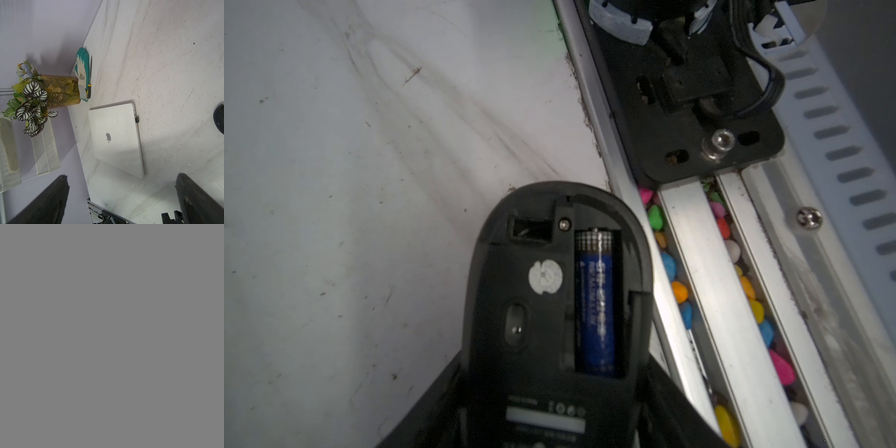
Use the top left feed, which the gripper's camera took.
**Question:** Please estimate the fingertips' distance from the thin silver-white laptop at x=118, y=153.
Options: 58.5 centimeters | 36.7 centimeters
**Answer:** 36.7 centimeters

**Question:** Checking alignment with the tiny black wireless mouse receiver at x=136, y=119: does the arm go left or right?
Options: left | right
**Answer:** right

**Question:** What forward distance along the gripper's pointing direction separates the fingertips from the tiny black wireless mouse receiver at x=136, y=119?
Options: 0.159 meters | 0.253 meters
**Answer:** 0.253 meters

